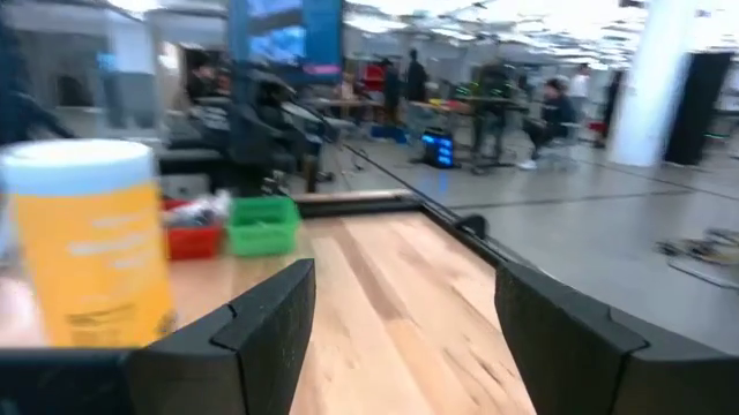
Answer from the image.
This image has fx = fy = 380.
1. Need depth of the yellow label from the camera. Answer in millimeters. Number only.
303
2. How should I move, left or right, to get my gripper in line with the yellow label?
left
